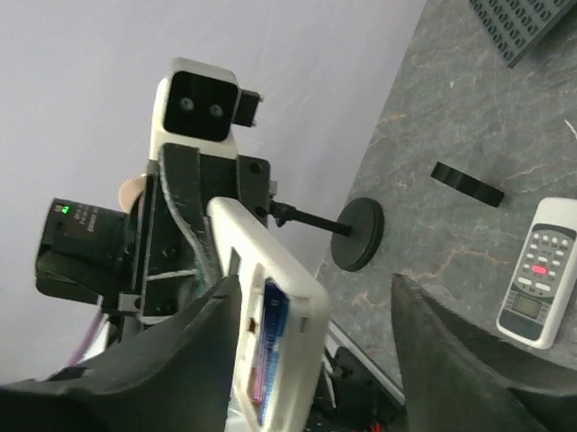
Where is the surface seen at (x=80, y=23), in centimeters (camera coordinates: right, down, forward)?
(-27.1, -25.2, 62.6)

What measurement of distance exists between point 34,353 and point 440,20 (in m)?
0.79

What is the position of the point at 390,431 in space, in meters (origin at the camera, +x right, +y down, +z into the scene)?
(0.115, 0.244, 0.502)

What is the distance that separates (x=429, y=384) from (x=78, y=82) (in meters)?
0.67

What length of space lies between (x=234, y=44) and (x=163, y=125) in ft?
1.49

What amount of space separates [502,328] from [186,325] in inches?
15.12

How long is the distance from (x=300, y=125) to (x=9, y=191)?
0.43m

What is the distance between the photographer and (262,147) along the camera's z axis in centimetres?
74.8

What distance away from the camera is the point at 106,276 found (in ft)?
1.06

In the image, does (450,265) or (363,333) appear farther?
(363,333)

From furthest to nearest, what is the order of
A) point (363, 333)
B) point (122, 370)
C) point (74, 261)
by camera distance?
1. point (363, 333)
2. point (74, 261)
3. point (122, 370)

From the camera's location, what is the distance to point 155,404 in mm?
73

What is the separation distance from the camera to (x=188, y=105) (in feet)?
0.94

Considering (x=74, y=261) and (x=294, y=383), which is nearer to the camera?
(x=294, y=383)

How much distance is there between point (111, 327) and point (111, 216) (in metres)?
0.11

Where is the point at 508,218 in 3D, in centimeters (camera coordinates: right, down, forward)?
(22.6, 0.2, 45.7)

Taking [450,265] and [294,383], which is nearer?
[294,383]

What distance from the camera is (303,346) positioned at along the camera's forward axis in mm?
131

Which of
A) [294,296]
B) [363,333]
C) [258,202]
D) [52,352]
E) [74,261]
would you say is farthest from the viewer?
[52,352]

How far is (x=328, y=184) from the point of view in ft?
2.63

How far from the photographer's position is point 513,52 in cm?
46.0

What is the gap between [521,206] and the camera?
1.468ft

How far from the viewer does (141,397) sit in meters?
0.07
